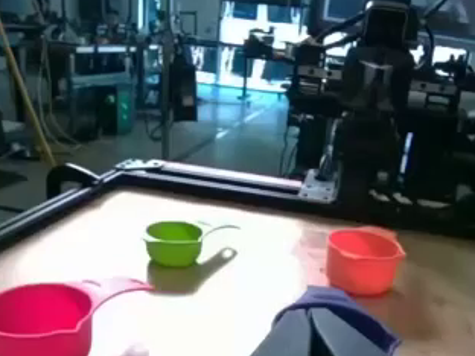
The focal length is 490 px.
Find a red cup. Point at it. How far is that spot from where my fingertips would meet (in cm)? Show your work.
Where the fingertips would meet: at (308, 339), depth ≈ 11.0 cm
Red cup: at (358, 273), depth ≈ 52.3 cm
Forward = object depth − fingertip depth = 52.3 − 11.0 = 41.3 cm
Right of the fingertips ≈ 9.1 cm
Down from the fingertips ≈ 0.2 cm
Straight-line distance = √(forward² + right² + down²) = √(41.3² + 9.1² + 0.2²) = 42.3 cm
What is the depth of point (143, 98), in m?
4.804
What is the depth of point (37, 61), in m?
4.336
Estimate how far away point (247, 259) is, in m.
0.598
